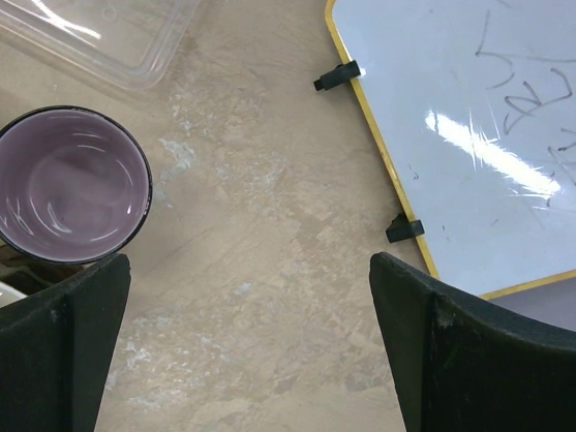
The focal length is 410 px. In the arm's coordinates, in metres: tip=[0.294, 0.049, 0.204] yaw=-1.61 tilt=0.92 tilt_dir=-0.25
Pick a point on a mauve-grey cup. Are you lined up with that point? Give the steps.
Mauve-grey cup: at (64, 185)
Where the gripper would land if lowered vertically: (188, 236)
Error right in the picture ≈ -0.094 m
Error up in the picture ≈ 0.039 m
Picture right, in the arm's axes = (cos(yaw), sin(yaw)) = (cos(-1.61), sin(-1.61)) = (-0.039, -0.999)
Picture up, in the arm's axes = (-sin(yaw), cos(yaw)) = (0.999, -0.039)
Move = error right · picture right + error up · picture up = -0.094 · (-0.039, -0.999) + 0.039 · (0.999, -0.039) = (0.043, 0.092) m
Target = tip + move = (0.294, 0.049) + (0.043, 0.092) = (0.337, 0.141) m
Length of the move = √(0.043² + 0.092²) = 0.102 m
Lined up (within 0.02 m)? 0.102 ≥ 0.02, so no
